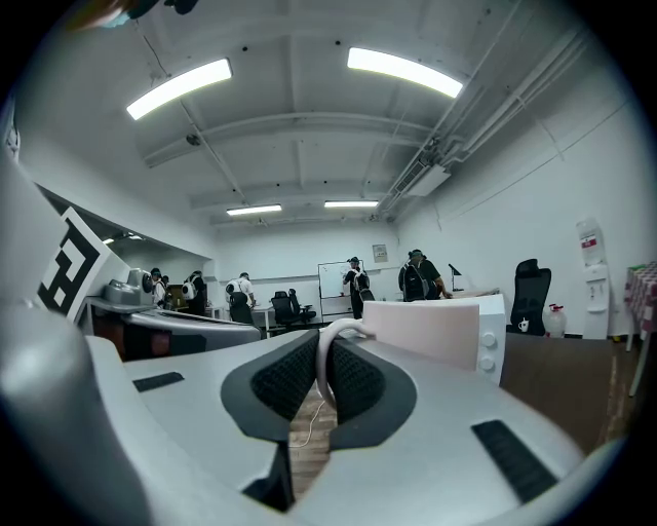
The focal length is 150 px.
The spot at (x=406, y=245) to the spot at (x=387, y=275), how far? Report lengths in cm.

Just about 105.1 centimetres.

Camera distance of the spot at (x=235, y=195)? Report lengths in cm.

Depth: 321.6 centimetres.

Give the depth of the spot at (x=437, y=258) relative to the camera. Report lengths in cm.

Its depth is about 304.3 centimetres.

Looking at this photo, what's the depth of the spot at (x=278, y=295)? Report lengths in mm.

3670 millimetres or so.

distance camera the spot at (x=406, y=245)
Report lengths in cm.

Somewhere near 420.1 centimetres.

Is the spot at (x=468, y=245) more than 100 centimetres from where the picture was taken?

yes

